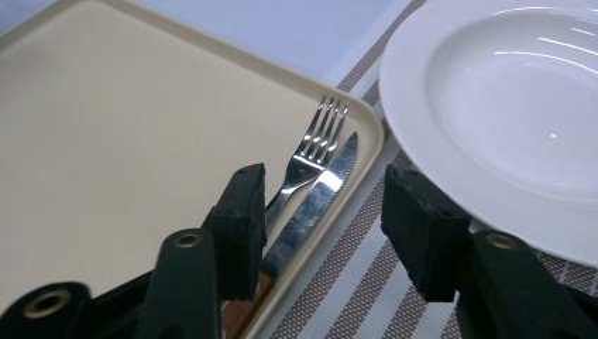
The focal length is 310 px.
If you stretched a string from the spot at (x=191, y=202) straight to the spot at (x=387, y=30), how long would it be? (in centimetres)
21.5
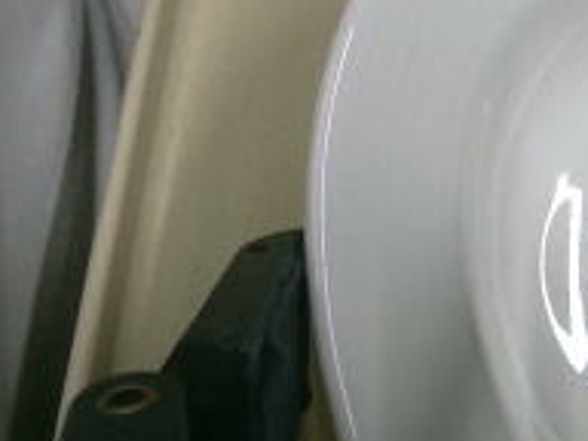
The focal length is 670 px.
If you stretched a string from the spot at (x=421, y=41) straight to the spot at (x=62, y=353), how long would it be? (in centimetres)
8.1
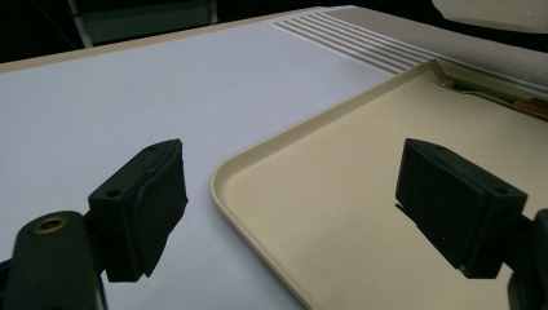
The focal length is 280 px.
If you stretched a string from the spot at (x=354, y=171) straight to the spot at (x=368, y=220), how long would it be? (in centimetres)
4.9
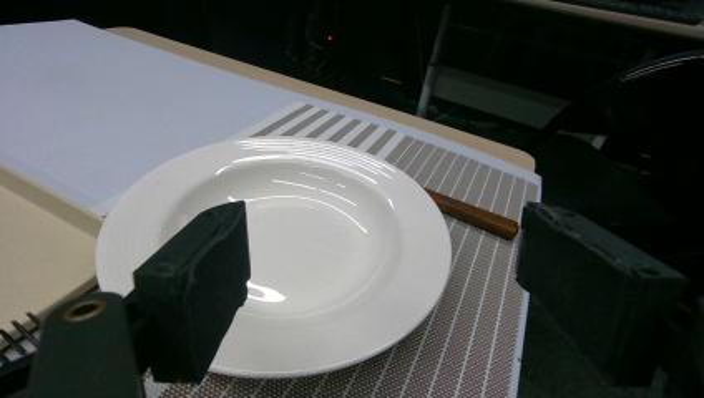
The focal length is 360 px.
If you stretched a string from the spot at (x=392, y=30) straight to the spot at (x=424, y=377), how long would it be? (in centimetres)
190.4
